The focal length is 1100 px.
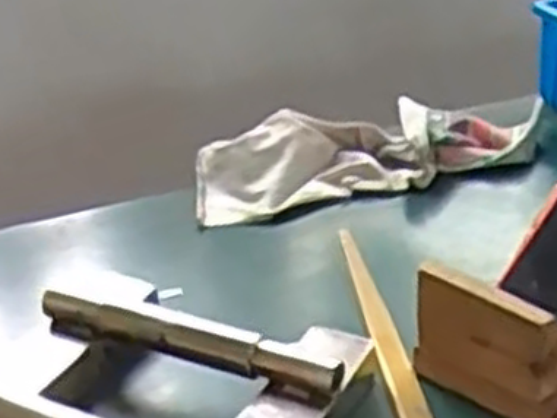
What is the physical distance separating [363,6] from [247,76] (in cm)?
16.7

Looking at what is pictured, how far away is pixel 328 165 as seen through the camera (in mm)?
788

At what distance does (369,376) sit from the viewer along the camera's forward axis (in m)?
0.591

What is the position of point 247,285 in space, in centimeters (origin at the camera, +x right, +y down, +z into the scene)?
(-2.0, 4.8, 70.1)

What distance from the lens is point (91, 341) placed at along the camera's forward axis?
592 millimetres

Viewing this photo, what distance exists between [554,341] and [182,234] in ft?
0.952

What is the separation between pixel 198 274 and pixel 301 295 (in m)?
0.072

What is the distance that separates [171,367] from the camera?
600 mm

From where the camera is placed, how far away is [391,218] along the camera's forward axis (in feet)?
2.526

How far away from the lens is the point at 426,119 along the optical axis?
798mm

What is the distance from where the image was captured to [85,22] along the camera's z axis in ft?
4.554

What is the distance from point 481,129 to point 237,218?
20.6 centimetres

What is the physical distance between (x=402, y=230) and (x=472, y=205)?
5.9cm

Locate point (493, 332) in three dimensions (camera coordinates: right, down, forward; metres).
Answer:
(0.107, 0.062, 0.555)

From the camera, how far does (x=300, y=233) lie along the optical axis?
0.738 m

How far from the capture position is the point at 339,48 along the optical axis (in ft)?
4.417

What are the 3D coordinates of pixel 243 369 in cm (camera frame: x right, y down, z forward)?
(-1.8, 8.1, 56.1)

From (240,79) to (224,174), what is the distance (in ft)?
1.995
